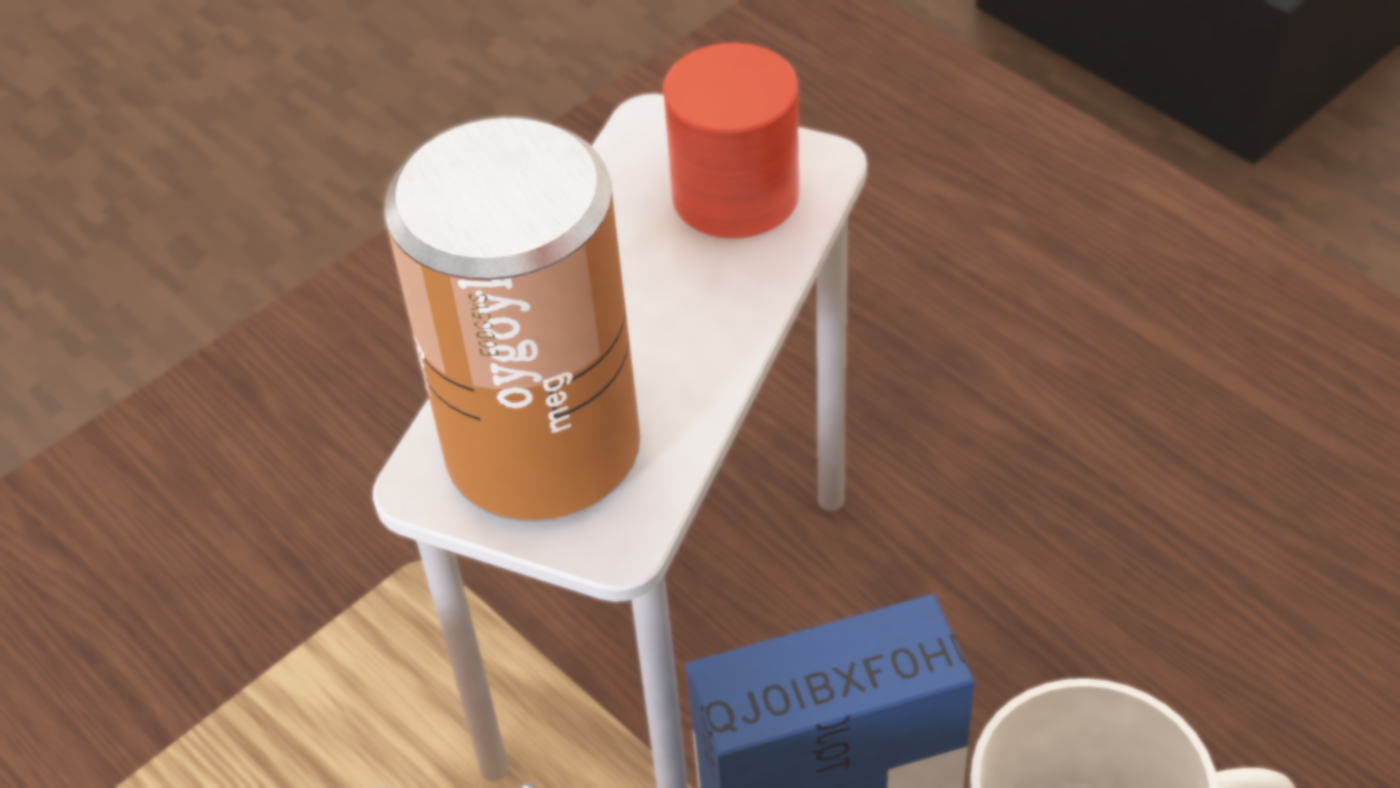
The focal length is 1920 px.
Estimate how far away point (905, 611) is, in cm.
62.8
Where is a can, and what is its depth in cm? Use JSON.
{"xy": [518, 315], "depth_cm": 54.7}
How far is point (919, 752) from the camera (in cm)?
63.4
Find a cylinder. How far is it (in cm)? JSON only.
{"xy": [733, 140], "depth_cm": 66.8}
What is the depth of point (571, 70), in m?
2.49
